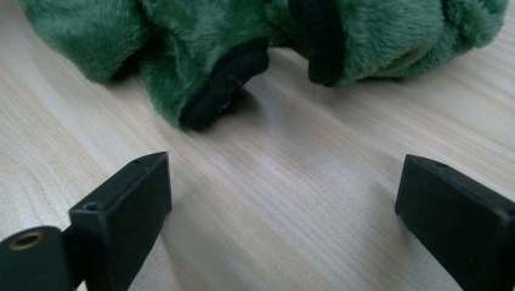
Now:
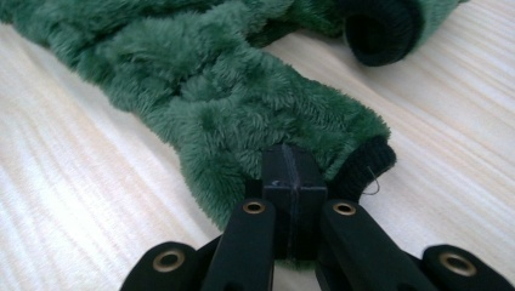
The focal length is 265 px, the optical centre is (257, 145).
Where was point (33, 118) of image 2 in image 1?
[41, 179]
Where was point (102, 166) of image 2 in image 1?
hidden
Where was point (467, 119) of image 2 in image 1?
out of view
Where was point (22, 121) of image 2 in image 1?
[28, 185]
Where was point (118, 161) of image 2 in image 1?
hidden
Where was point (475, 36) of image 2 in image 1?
out of view
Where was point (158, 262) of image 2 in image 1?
on the gripper
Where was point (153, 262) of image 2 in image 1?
on the gripper
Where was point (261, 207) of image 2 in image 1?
on the gripper
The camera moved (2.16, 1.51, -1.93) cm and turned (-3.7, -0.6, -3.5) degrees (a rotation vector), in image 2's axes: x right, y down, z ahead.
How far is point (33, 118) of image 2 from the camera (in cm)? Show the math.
Match in image 1: (41, 179)
Lens distortion: small
With the camera's turn undone = (41, 179) rotated by (3.7, 0.6, 3.5) degrees = (45, 149)
Shift in y = 149 - 118 = 31 px
Pixels from centre = 149 - 145 = 4 px
Depth = (focal length · move down - pixels from centre · move ahead) / shift = (265 · 1.51 - 4 · (-1.93)) / 31 = (400.15 - (-7.72)) / 31 = 407.87 / 31 = 13.2 cm
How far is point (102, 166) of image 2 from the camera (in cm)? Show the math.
Match in image 1: hidden, so can't triangulate
Estimated depth ≈ 11.8 cm
